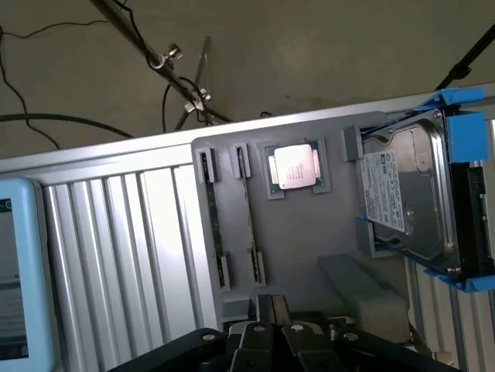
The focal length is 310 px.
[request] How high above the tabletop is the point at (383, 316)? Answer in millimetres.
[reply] 146
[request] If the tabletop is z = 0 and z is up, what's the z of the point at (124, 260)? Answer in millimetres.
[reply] 0
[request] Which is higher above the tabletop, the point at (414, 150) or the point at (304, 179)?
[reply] point at (414, 150)
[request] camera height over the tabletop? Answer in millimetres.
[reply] 330
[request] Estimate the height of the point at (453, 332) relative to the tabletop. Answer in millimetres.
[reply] 0
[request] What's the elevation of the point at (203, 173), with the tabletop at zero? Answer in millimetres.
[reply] 25
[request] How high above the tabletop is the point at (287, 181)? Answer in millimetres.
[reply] 21
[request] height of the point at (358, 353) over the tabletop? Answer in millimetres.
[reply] 235
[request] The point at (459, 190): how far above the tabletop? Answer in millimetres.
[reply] 156
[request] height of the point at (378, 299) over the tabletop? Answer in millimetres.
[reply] 141
